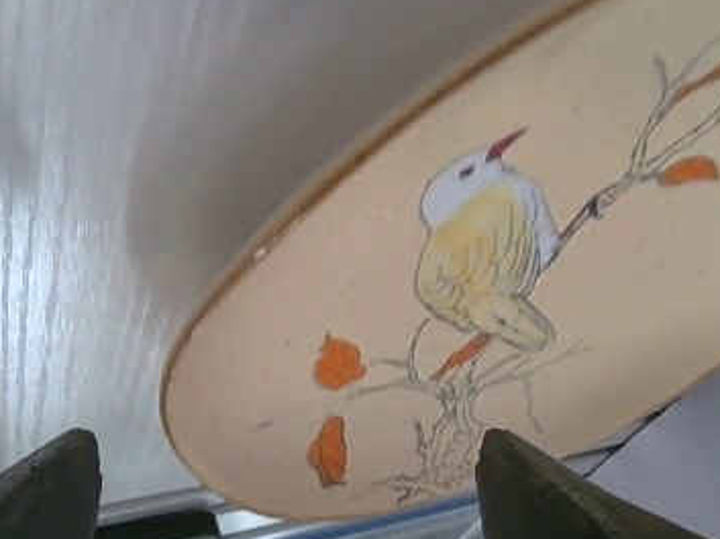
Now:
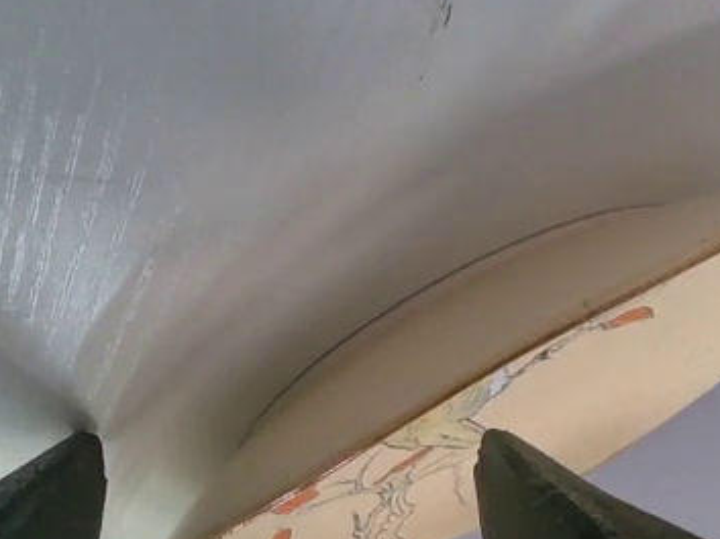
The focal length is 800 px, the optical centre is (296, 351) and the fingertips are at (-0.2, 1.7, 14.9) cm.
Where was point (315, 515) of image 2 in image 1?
[368, 407]
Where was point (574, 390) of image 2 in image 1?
[646, 278]
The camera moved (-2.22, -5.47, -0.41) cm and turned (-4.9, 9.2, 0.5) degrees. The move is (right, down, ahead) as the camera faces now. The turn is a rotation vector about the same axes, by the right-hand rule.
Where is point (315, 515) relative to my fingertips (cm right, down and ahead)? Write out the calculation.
In image 1: (368, 407)
Lens distortion: small
Corrected for the turn = (368, 407) rotated by (4.9, -9.2, -0.5) degrees = (239, 338)
Parallax in y = 338 - 515 = -177 px
Pixels from centre = 338 - 351 = -13 px
Depth = (focal length * move down - pixels from centre * move ahead) / parallax = (800 * (-5.47) - (-13) * (-0.41)) / (-177) = (-4376 - 5.33) / (-177) = -4381.33 / (-177) = 24.8 cm
Right of the camera = (x - centre x) * depth / focal length = (315 - 296) * 24.8 / 800 = 0.6 cm
Down from the camera = (y - centre y) * depth / focal length = (515 - 351) * 24.8 / 800 = 5.1 cm
From the fingertips = (right, down, depth) - fingertips = (0.6, 5.1, 24.8) - (-0.2, 1.7, 14.9) = (0.8, 3.4, 9.9) cm
Between the fingers? no
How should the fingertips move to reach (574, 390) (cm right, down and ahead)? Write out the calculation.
In image 1: (646, 278)
Lens distortion: small
Corrected for the turn = (646, 278) rotated by (4.9, -9.2, -0.5) degrees = (504, 212)
Parallax in y = 212 - 390 = -178 px
Pixels from centre = 212 - 351 = -139 px
Depth = (focal length * move down - pixels from centre * move ahead) / parallax = (800 * (-5.47) - (-139) * (-0.41)) / (-178) = (-4376 - 56.99) / (-178) = -4432.99 / (-178) = 24.9 cm
Right of the camera = (x - centre x) * depth / focal length = (574 - 296) * 24.9 / 800 = 8.7 cm
Down from the camera = (y - centre y) * depth / focal length = (390 - 351) * 24.9 / 800 = 1.2 cm
From the fingertips = (right, down, depth) - fingertips = (8.7, 1.2, 24.9) - (-0.2, 1.7, 14.9) = (8.9, -0.5, 10.0) cm
Between the fingers? no
